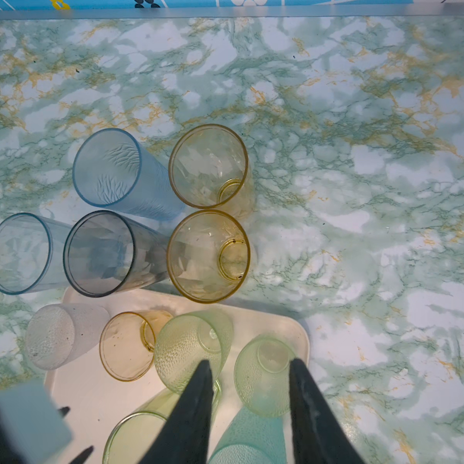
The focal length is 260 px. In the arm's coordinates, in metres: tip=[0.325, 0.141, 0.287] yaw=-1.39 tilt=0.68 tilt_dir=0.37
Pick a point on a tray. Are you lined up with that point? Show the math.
Tray: pixel (77, 384)
Going straight down, the gripper lands at: (275, 304)
Offset right in the image ≈ -0.301 m
Offset up in the image ≈ -0.112 m
Image right, in the arm's axes = (cos(yaw), sin(yaw)) = (cos(-1.39), sin(-1.39)) = (0.180, -0.984)
Image up, in the arm's axes = (-sin(yaw), cos(yaw)) = (0.984, 0.180)
Move = offset right × image right + offset up × image up = -0.301 × (0.180, -0.984) + (-0.112) × (0.984, 0.180) = (-0.164, 0.276) m
New position = tip + move = (0.325, 0.141) + (-0.164, 0.276) = (0.161, 0.417) m
Length of the move = √((-0.164)² + 0.276²) = 0.321 m
Lined up (within 0.02 m)? 0.321 ≥ 0.02, so no
